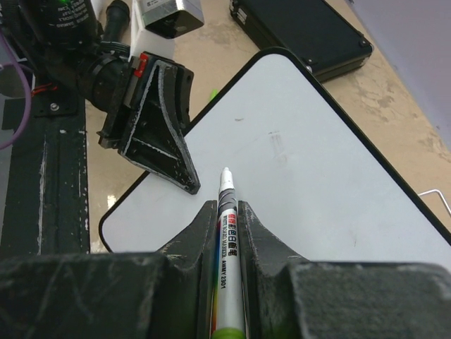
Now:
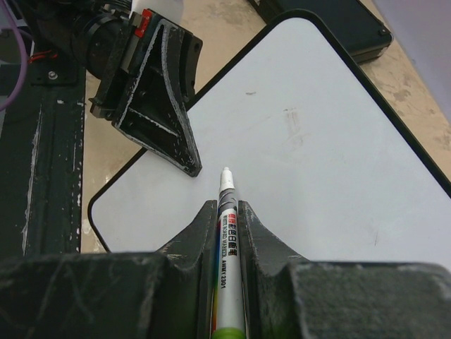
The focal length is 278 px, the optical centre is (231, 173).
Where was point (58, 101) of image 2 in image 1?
[61, 131]
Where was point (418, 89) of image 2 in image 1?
[401, 94]
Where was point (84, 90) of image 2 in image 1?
[84, 118]
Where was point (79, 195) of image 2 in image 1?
[86, 219]
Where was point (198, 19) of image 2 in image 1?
[188, 41]
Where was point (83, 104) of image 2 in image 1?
[84, 132]
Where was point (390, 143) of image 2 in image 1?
[360, 169]
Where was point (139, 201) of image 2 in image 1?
[144, 226]
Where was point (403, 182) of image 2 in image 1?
[374, 202]
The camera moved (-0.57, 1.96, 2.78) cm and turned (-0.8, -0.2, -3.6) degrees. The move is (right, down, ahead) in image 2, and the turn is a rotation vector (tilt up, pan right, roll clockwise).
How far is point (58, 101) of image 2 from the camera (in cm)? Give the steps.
In image 1: (61, 131)
Lens distortion: small
Corrected for the turn = (61, 131) rotated by (0.8, 0.2, 3.6) degrees = (65, 117)
Disparity in y = 117 - 101 = 16 px
Pixels from centre = 117 - 173 = -56 px
Depth = (focal length · move down - pixels from centre · move ahead) / disparity = (278 · 1.96 - (-56) · 2.78) / 16 = (544.88 - (-155.68)) / 16 = 700.56 / 16 = 43.8 cm
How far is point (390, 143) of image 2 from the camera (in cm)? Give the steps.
In image 1: (360, 169)
Lens distortion: small
Corrected for the turn = (360, 169) rotated by (0.8, 0.2, 3.6) degrees = (361, 173)
Disparity in y = 173 - 143 = 30 px
Pixels from centre = 173 - 173 = 0 px
Depth = (focal length · move down - pixels from centre · move ahead) / disparity = (278 · 1.96 - 0 · 2.78) / 30 = (544.88 - 0) / 30 = 544.88 / 30 = 18.2 cm
